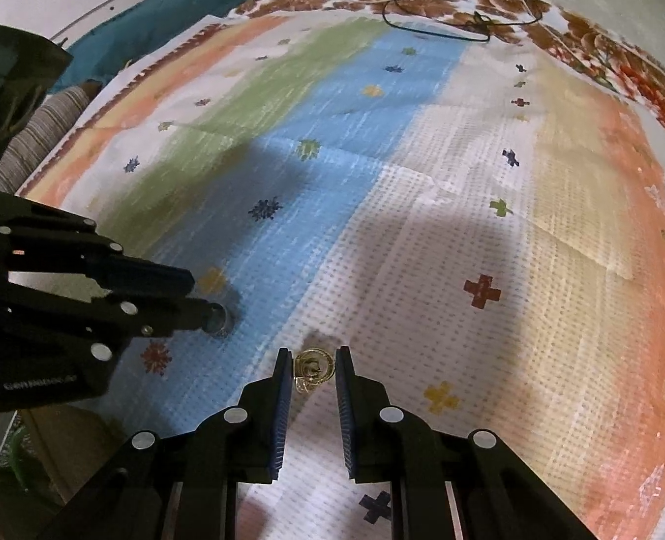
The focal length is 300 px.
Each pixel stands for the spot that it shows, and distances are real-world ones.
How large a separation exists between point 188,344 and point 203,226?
0.084 metres

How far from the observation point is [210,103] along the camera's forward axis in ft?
0.946

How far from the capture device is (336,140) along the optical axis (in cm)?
21.6

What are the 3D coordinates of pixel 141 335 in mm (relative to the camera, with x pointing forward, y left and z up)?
(95, 71, -24)

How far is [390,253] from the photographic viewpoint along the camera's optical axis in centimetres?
16.2

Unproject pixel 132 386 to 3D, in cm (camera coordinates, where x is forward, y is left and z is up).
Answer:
(14.2, 11.9, -6.9)

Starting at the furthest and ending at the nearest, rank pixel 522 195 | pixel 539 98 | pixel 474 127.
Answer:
pixel 539 98, pixel 474 127, pixel 522 195

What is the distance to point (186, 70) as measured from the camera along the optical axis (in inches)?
14.90

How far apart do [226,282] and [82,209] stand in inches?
8.62

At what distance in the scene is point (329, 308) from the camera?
15.3 cm

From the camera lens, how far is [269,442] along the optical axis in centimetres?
6.9

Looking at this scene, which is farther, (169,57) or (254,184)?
(169,57)

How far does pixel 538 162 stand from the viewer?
185 mm

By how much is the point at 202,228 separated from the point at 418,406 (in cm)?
17.3

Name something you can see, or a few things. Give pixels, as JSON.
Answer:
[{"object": "black cable", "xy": [450, 37]}, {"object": "striped fabric", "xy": [39, 128]}, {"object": "gold ring", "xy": [314, 366]}, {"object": "teal cushion", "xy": [147, 24]}]

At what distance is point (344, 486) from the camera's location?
108 millimetres

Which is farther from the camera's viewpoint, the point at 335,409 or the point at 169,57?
the point at 169,57

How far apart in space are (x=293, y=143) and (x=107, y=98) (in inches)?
20.99
